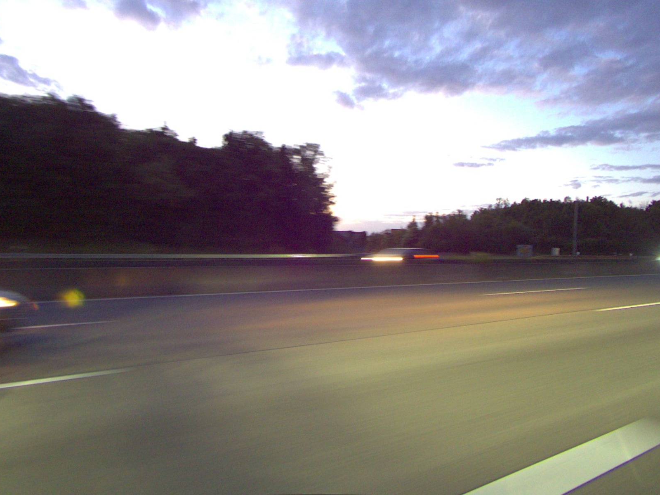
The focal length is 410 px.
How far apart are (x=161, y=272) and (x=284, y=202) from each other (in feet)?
112

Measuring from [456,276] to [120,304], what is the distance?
565 inches

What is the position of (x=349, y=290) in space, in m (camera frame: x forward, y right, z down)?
(14.22, 0.68, 1.44)

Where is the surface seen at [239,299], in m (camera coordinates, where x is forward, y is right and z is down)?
(11.36, -2.54, 1.40)

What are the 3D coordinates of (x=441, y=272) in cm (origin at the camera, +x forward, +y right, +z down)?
(1864, 507, 110)

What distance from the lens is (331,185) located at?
50.7 metres

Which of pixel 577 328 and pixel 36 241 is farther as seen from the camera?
pixel 36 241

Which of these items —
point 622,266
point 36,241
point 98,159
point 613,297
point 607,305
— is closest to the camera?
point 607,305

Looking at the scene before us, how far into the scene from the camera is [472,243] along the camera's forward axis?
79844mm

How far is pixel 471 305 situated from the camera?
1105 centimetres

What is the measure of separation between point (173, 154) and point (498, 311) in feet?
120

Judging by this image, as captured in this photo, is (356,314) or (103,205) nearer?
(356,314)

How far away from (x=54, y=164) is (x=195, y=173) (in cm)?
1194

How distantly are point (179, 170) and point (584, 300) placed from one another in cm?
3679

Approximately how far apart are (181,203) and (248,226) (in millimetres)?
7412

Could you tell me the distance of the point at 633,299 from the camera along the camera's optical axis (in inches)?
513

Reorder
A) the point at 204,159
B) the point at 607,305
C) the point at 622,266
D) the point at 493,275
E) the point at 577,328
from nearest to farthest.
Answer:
the point at 577,328, the point at 607,305, the point at 493,275, the point at 622,266, the point at 204,159

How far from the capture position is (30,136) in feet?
101

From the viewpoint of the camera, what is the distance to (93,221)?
3440cm

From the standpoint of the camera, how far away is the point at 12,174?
112ft

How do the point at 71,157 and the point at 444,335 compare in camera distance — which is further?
the point at 71,157

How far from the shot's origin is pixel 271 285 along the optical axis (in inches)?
554

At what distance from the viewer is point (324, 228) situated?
54025mm
